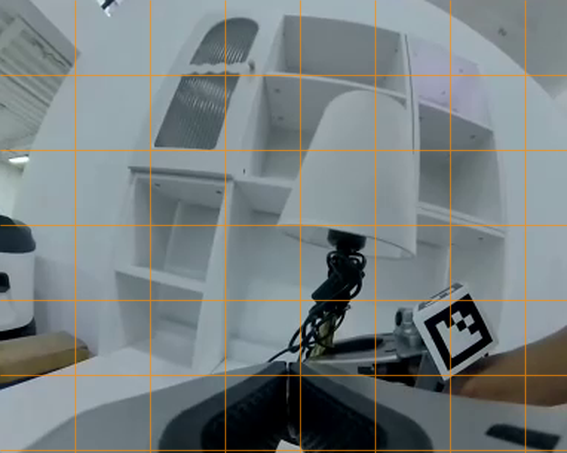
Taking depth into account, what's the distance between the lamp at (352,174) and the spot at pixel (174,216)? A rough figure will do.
670 mm
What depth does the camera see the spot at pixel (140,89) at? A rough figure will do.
923 mm
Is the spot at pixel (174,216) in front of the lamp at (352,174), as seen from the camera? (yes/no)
no
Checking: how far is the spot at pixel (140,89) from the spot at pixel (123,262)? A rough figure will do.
917 mm
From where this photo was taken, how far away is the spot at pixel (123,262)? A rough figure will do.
508 mm
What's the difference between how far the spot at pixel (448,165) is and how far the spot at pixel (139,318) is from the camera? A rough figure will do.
147 mm
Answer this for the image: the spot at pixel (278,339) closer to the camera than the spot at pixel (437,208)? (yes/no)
no
